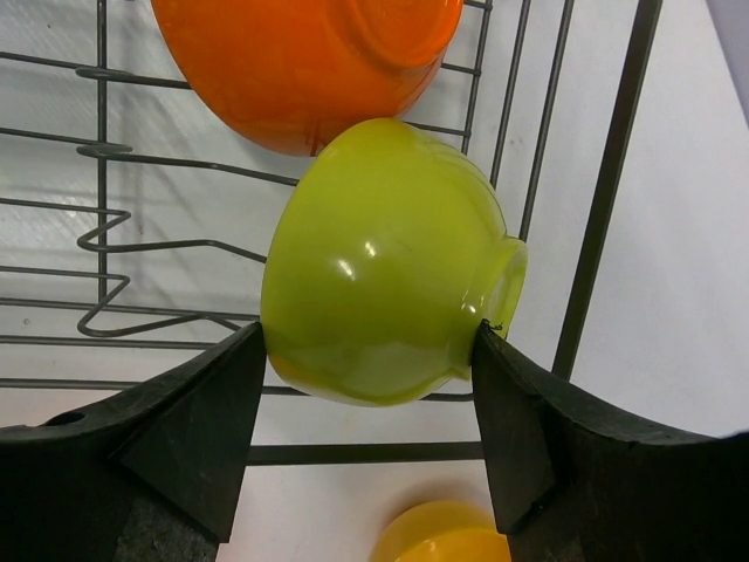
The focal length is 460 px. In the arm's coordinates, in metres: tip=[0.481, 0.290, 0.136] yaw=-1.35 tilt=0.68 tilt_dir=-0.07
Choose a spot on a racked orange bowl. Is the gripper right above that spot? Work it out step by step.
Racked orange bowl: at (304, 57)
Going straight down, the gripper lands at: (367, 335)
Gap right in the image ≈ -0.016 m
Gap up in the image ≈ 0.085 m
Image right, in the arm's axes = (cos(yaw), sin(yaw)) = (cos(-1.35), sin(-1.35)) = (0.219, -0.976)
Image up, in the arm's axes = (-sin(yaw), cos(yaw)) = (0.976, 0.219)
Move = gap right × image right + gap up × image up = -0.016 × (0.219, -0.976) + 0.085 × (0.976, 0.219) = (0.079, 0.034) m
New position = tip + move = (0.481, 0.290) + (0.079, 0.034) = (0.560, 0.324) m
Length of the move = √(0.079² + 0.034²) = 0.086 m
Lined up (within 0.02 m)? 0.086 ≥ 0.02, so no
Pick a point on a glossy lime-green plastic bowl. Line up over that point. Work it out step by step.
Glossy lime-green plastic bowl: at (375, 264)
Going straight down, the gripper lands at: (367, 335)
Gap right in the image ≈ 0.001 m
Gap up in the image ≈ 0.026 m
Image right, in the arm's axes = (cos(yaw), sin(yaw)) = (cos(-1.35), sin(-1.35)) = (0.219, -0.976)
Image up, in the arm's axes = (-sin(yaw), cos(yaw)) = (0.976, 0.219)
Move = gap right × image right + gap up × image up = 0.001 × (0.219, -0.976) + 0.026 × (0.976, 0.219) = (0.026, 0.005) m
New position = tip + move = (0.481, 0.290) + (0.026, 0.005) = (0.507, 0.295) m
Length of the move = √(0.026² + 0.005²) = 0.026 m
Lined up before moving (within 0.02 m)? 0.026 ≥ 0.02, so no
